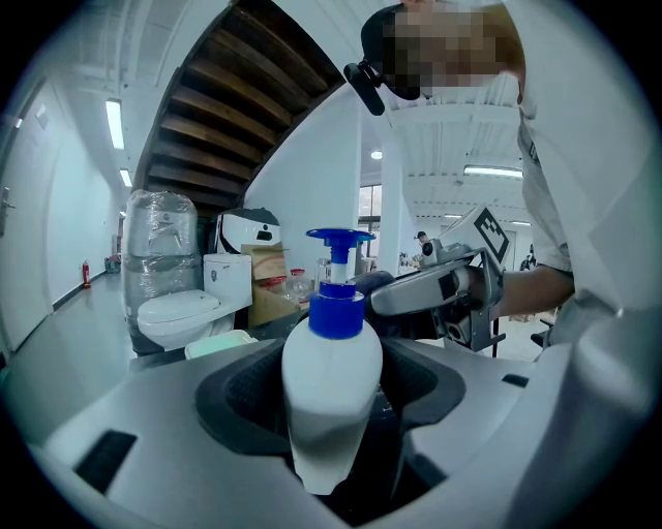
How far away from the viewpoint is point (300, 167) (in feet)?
4.77

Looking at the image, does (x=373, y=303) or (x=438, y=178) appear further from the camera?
(x=438, y=178)

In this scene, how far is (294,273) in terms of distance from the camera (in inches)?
50.44

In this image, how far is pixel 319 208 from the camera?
4.396 ft

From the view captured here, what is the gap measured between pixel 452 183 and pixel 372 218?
268.3cm

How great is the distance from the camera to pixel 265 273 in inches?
41.29

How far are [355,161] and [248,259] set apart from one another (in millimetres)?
1122

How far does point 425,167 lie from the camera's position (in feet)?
8.45

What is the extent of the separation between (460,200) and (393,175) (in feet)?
11.22

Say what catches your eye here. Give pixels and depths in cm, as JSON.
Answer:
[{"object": "white dispenser", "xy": [331, 383], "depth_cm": 5.9}]

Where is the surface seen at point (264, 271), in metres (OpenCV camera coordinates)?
(-0.469, 0.060, 1.043)

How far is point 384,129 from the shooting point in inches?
60.22

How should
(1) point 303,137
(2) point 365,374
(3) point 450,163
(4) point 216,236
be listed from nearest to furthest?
1. (2) point 365,374
2. (4) point 216,236
3. (1) point 303,137
4. (3) point 450,163

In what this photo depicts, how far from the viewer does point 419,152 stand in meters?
2.16

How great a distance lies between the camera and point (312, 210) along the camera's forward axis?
1.38m

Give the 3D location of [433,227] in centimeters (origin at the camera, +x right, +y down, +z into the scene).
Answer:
(388.8, -132.4, 522.1)

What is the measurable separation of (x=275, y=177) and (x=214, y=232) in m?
0.95

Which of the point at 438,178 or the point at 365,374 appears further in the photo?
the point at 438,178
